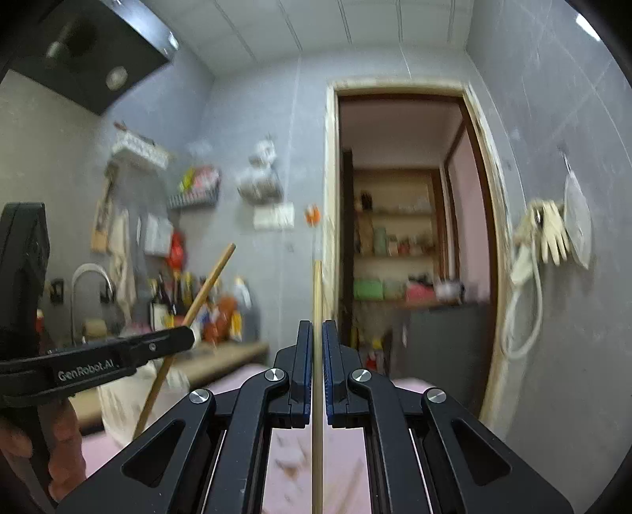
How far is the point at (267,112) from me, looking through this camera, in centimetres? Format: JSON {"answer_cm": 104.0}
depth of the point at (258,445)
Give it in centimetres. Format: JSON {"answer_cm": 5.2}
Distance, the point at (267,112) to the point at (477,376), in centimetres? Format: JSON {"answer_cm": 178.7}
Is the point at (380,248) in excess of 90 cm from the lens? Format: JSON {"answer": true}
